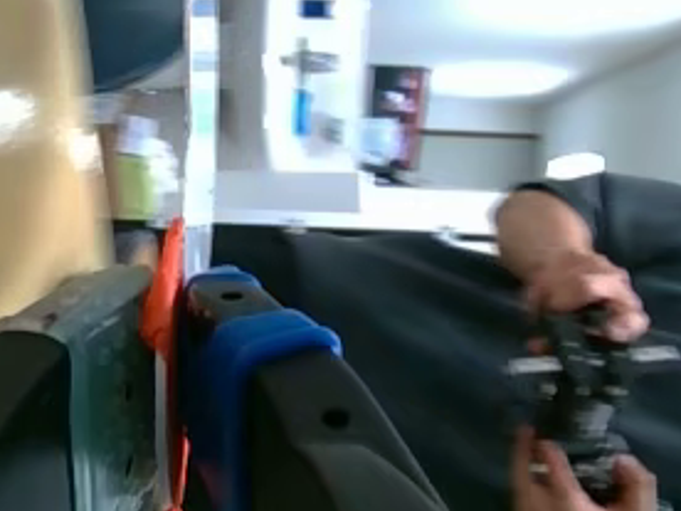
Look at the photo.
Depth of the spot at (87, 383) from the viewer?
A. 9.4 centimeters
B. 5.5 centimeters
A.

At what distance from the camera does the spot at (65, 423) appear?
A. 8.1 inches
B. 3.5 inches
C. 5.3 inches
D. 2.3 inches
B.

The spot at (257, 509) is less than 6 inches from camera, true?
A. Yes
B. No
A.

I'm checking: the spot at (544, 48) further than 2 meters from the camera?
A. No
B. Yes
B.

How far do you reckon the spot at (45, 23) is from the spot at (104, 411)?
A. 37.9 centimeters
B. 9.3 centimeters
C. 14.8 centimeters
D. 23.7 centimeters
B.

